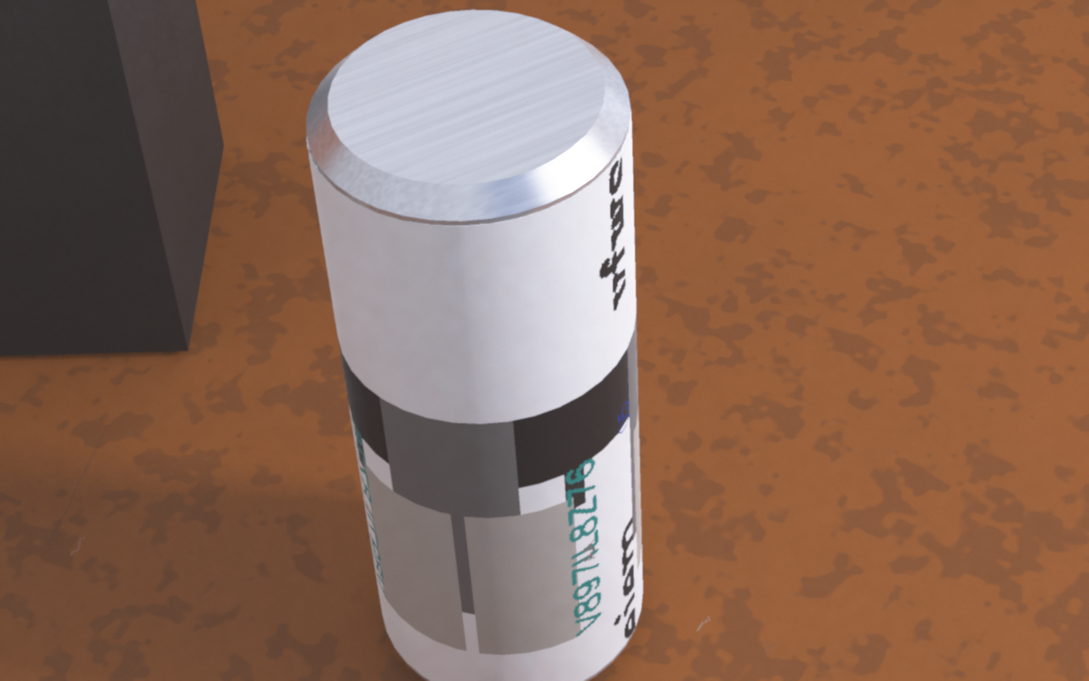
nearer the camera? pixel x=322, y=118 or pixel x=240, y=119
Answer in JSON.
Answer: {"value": "pixel x=322, y=118"}
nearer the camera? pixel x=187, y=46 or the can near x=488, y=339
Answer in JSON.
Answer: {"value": "can near x=488, y=339"}
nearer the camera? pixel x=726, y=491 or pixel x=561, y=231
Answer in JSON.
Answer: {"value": "pixel x=561, y=231"}
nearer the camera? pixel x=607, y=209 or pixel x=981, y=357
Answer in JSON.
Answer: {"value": "pixel x=607, y=209"}
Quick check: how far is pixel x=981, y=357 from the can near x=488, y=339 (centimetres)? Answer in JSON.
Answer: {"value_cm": 17.4}
